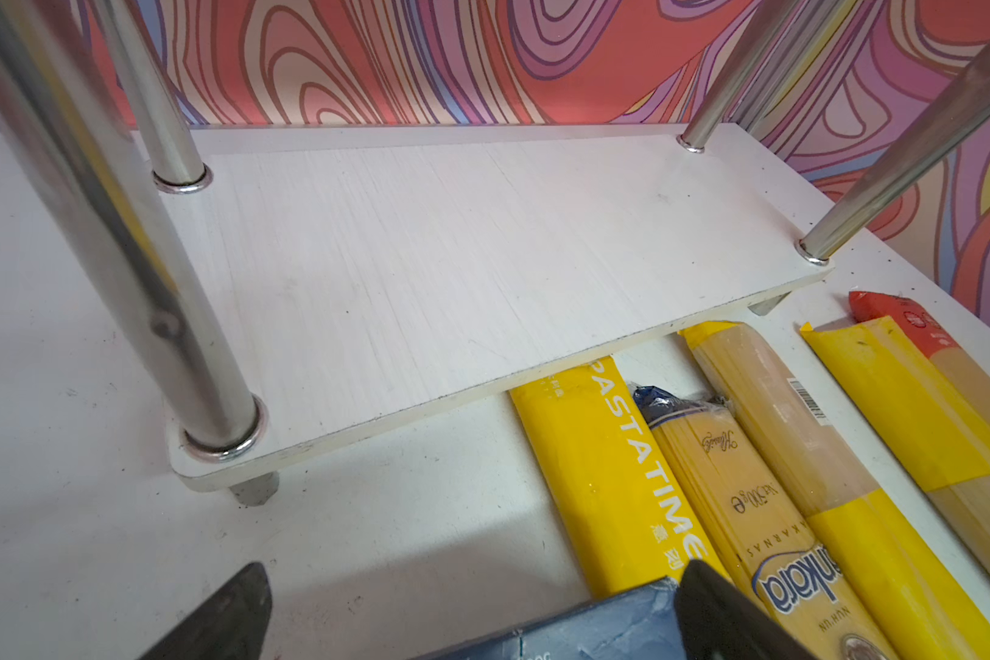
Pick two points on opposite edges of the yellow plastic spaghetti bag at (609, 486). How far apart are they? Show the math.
Real span ≈ 7.3 cm
Opposite edges: (558, 508), (666, 463)
Span in the image = sqrt((666 - 558)^2 + (508 - 463)^2) = 117 px
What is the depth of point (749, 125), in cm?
73.7
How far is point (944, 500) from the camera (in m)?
0.31
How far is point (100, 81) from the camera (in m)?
0.08
